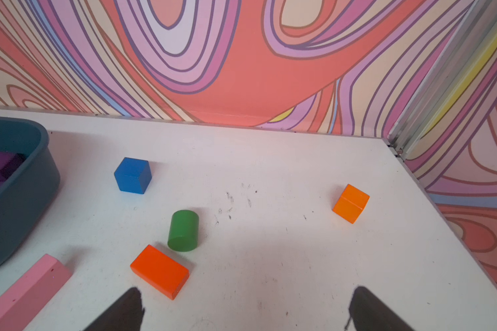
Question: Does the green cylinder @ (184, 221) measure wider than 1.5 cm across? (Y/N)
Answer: Y

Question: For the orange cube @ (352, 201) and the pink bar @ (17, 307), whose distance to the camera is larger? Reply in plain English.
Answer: It would be the orange cube.

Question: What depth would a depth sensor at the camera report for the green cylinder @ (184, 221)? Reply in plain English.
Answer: That's 23.2 cm.

